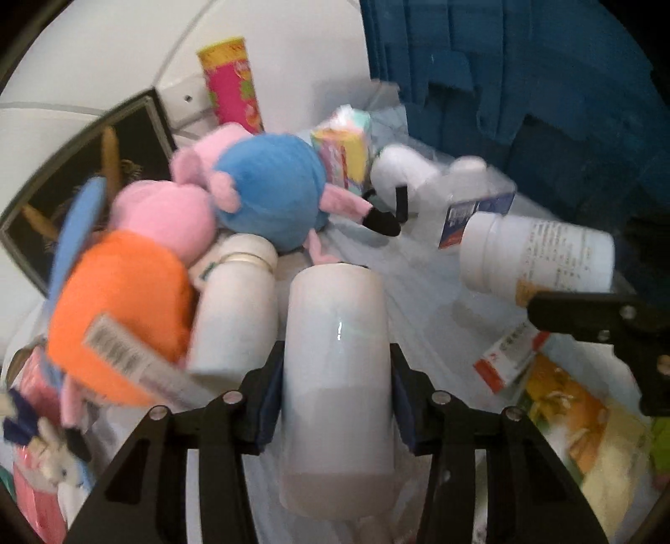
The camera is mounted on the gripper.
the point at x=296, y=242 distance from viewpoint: 8 inches
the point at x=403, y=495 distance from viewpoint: 4 inches
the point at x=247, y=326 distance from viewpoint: 5 inches
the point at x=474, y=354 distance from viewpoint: 6 inches
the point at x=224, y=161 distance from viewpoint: 6 inches
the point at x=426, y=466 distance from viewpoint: 4 inches
